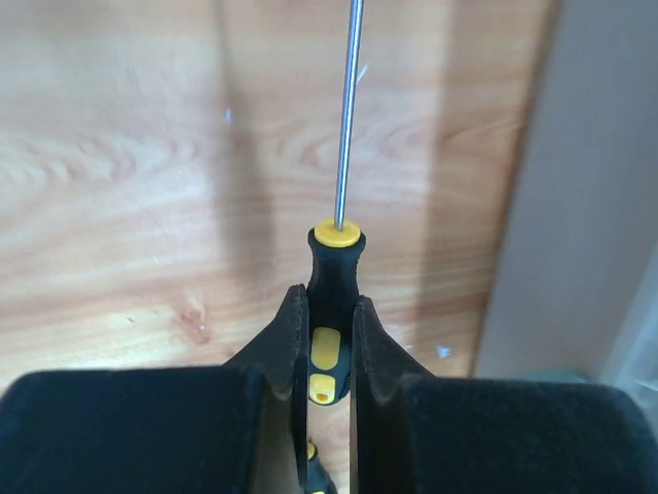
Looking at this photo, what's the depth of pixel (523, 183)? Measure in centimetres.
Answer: About 21.4 centimetres.
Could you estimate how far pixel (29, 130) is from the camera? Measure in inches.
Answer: Depth: 6.6 inches.
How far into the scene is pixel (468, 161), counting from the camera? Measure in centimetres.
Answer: The depth is 21.8 centimetres.
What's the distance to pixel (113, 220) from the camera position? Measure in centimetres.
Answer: Its depth is about 19.3 centimetres.
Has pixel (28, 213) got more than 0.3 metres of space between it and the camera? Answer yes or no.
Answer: no
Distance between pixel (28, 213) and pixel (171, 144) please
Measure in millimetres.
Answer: Somewhere around 74 millimetres.
